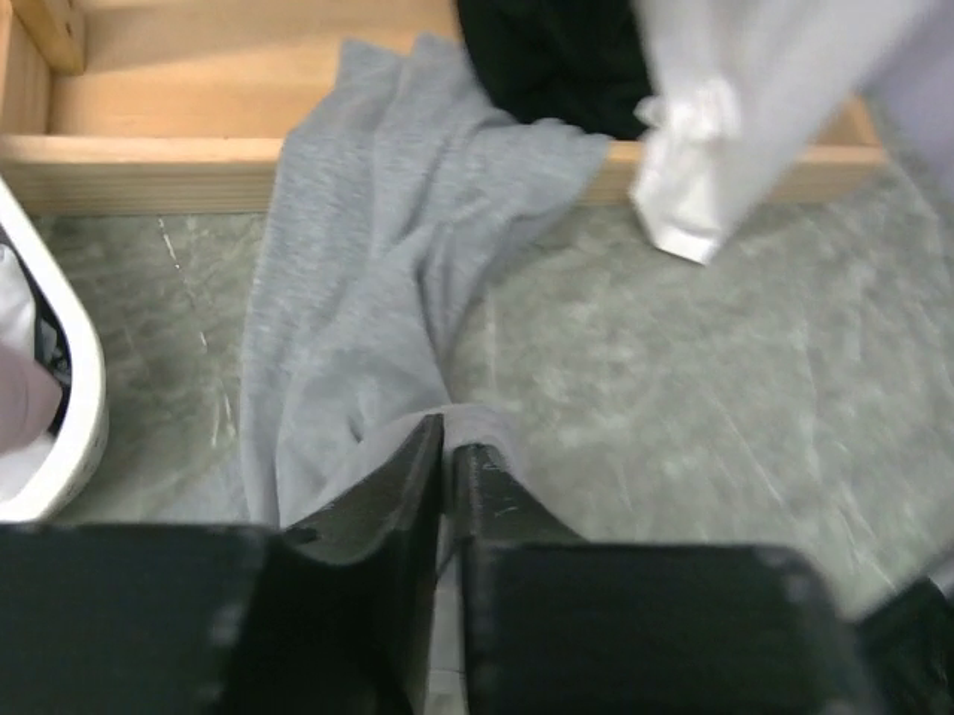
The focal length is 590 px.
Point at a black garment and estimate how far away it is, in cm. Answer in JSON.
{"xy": [564, 60], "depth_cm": 34.5}
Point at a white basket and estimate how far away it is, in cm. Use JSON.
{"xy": [75, 458], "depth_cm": 22.0}
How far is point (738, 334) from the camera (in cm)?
40.8
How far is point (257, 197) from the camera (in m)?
0.35
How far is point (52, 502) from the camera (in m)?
0.22
